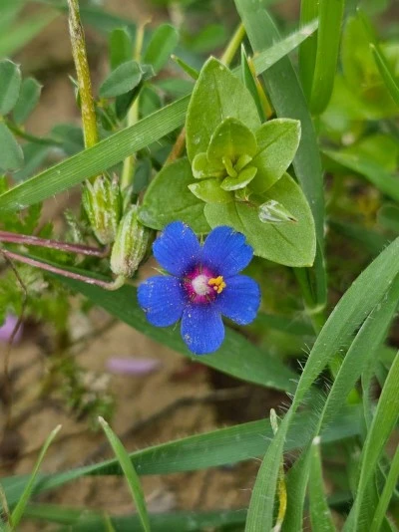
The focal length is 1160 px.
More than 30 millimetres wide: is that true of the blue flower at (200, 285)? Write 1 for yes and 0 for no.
0

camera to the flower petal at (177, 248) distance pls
About 10.5 centimetres.

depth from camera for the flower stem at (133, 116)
About 12.1 centimetres.

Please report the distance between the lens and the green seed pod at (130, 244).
About 10.9 centimetres.

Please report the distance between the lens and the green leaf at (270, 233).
About 10.8 centimetres.

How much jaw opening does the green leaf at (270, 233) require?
About 0.8 centimetres.

